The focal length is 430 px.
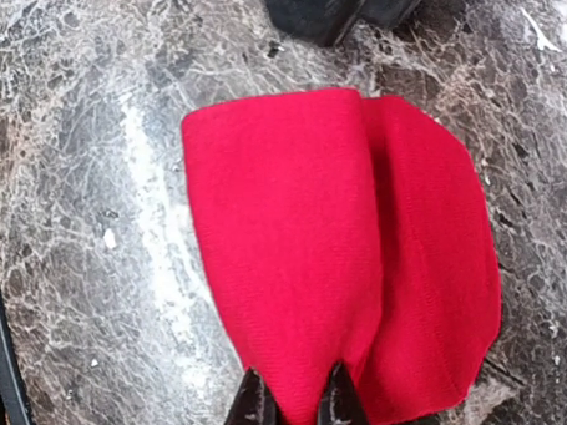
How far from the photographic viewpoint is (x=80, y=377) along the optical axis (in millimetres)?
103

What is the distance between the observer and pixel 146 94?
0.113 metres

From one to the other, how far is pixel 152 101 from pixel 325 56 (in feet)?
0.161

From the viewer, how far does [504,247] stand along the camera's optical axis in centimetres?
10.1

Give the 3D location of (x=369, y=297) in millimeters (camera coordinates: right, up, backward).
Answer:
(16, -16, -80)

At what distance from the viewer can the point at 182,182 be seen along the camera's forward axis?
0.109 metres

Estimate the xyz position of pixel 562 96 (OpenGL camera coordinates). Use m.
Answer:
(0.082, 0.036, -0.105)

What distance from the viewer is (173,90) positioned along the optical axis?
0.370 ft

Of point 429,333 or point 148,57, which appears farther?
point 148,57

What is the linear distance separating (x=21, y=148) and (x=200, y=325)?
0.078 metres

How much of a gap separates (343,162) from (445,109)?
48 millimetres

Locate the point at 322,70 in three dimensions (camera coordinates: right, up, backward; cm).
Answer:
(1.0, 3.8, -11.1)

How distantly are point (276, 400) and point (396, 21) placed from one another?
0.094 metres

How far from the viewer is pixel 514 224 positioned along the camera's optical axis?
101mm

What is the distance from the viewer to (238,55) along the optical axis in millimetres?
113

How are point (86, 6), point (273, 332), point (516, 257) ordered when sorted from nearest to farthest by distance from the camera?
1. point (273, 332)
2. point (516, 257)
3. point (86, 6)

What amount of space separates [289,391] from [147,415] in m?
0.054

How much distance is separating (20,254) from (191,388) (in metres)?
0.064

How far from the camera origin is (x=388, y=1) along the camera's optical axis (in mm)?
99

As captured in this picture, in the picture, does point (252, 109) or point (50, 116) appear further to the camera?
point (50, 116)

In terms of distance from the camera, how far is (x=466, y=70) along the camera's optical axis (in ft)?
0.355

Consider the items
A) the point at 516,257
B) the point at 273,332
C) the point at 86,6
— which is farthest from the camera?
the point at 86,6

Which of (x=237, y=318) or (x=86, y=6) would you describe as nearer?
(x=237, y=318)
